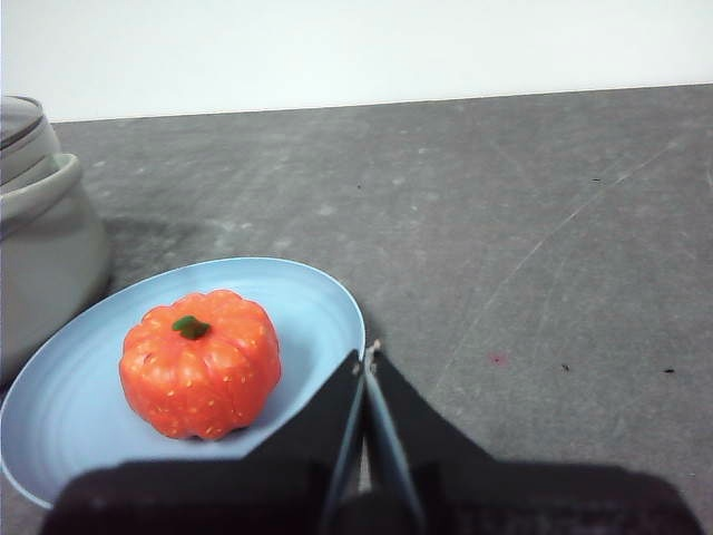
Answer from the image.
> Checking: how far is the pumpkin at <202, 361> from my camera right now?
About 0.241 m
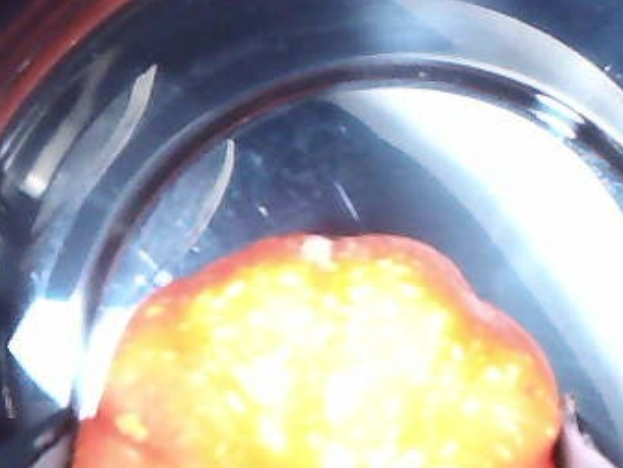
> Checking: how far is the small squat orange-red pumpkin at <322, 441> from my camera right now?
About 0.106 m
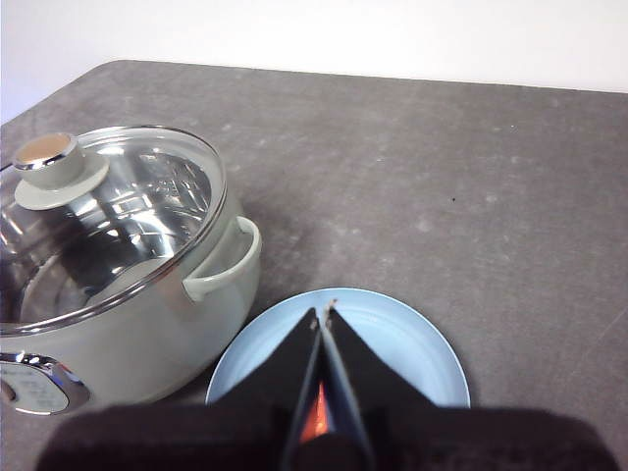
> Checking: how far is the plate at <412, 343> from my camera right now?
About 0.380 m
